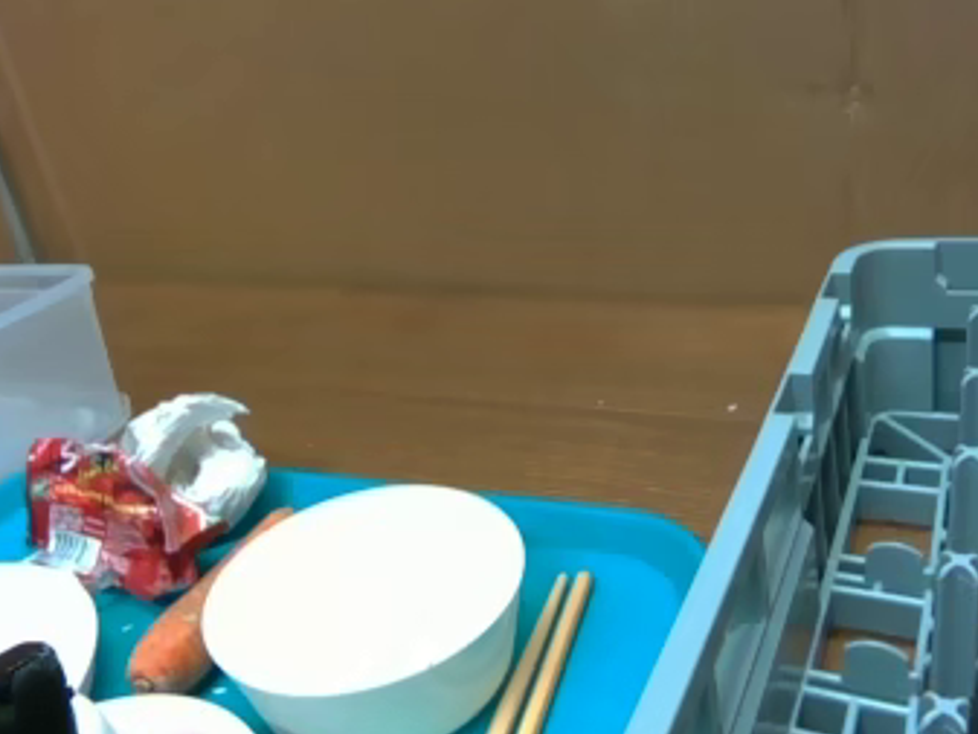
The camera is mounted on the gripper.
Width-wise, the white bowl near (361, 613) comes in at 11.0 cm.
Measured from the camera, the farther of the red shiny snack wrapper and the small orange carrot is the red shiny snack wrapper.
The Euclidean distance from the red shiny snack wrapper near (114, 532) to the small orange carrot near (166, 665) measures 12.0 cm.
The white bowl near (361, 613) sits 34.7 cm from the camera.
